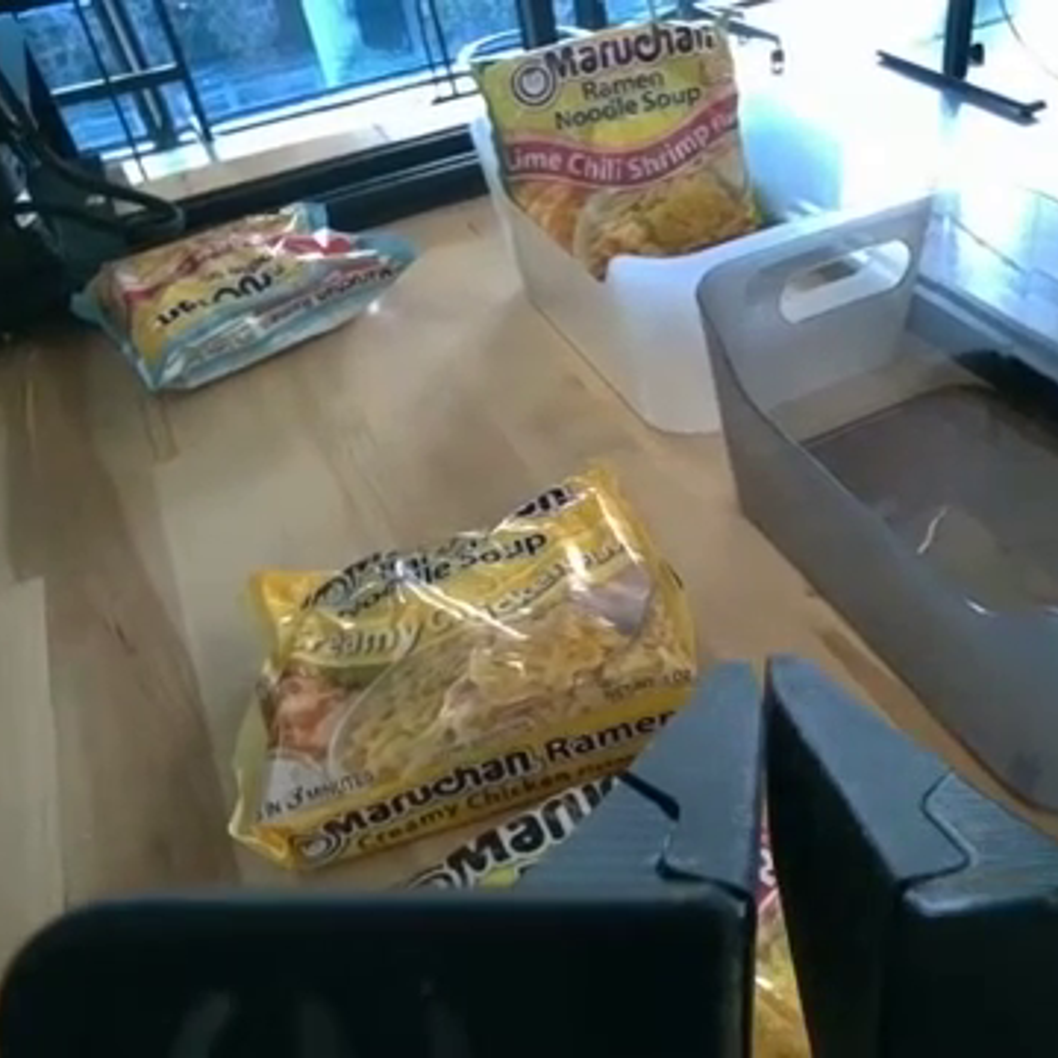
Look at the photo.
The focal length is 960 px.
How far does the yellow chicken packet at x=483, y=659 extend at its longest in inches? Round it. About 5 inches
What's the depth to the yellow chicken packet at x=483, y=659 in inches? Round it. About 10 inches
